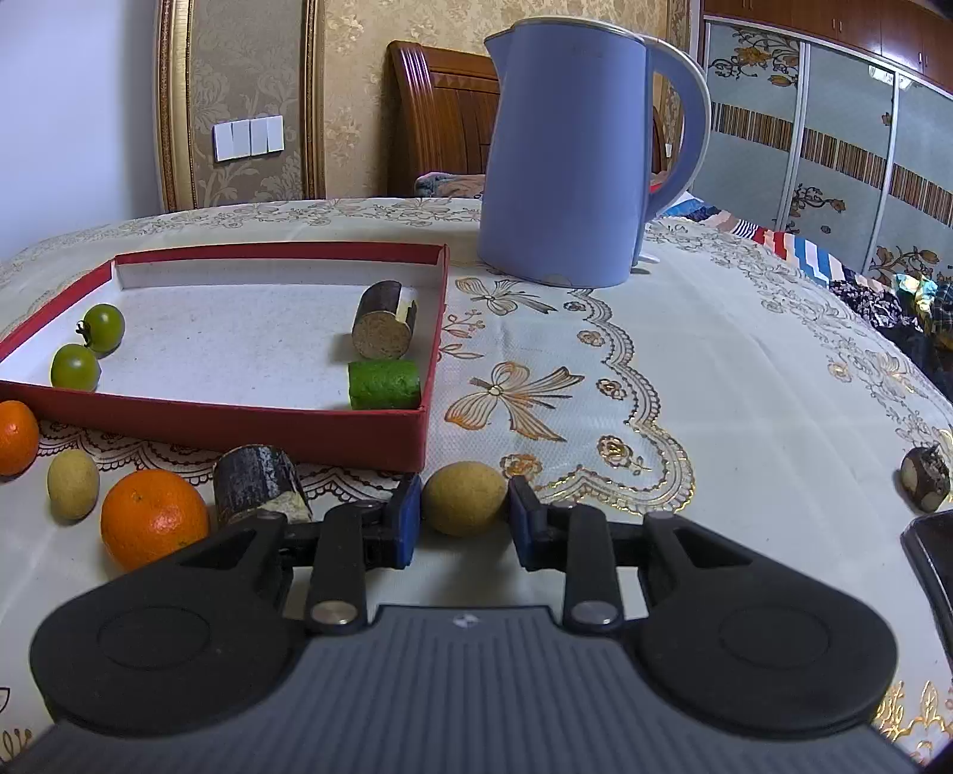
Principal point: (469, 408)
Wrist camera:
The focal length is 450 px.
Roughly where is the dark cane chunk relative to the camera, in cm? Use x right, y down, z forward for the axes and give x, y, z. (-6.8, 3.6, 13.3)
pos of the blue kettle relative to cam, x right, y down, z forward, in cm (8.1, -17.0, 31.6)
